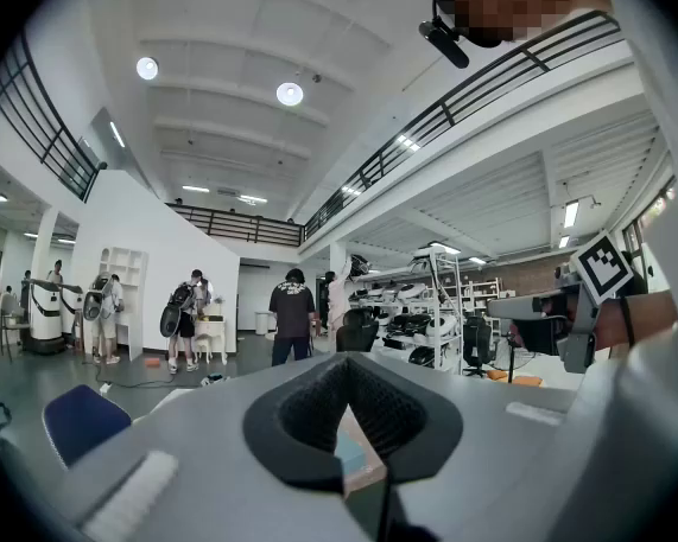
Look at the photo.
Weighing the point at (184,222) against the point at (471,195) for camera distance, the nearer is the point at (471,195).
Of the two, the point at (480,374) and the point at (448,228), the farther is the point at (448,228).
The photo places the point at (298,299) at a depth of 6.2ft.
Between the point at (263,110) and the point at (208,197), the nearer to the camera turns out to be the point at (263,110).
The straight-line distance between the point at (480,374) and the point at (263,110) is 25.7ft.
